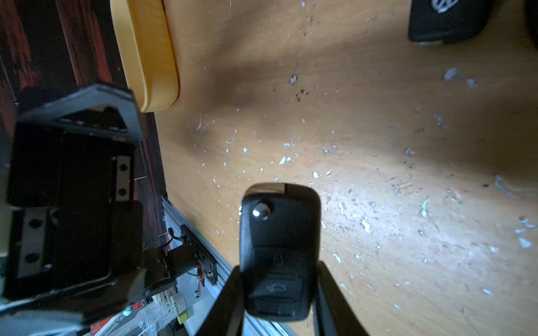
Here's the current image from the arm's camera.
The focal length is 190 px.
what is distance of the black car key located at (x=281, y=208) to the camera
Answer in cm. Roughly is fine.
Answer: 7
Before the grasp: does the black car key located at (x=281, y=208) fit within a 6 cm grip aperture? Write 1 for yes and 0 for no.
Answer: 1
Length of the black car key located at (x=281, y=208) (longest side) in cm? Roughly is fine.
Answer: 5
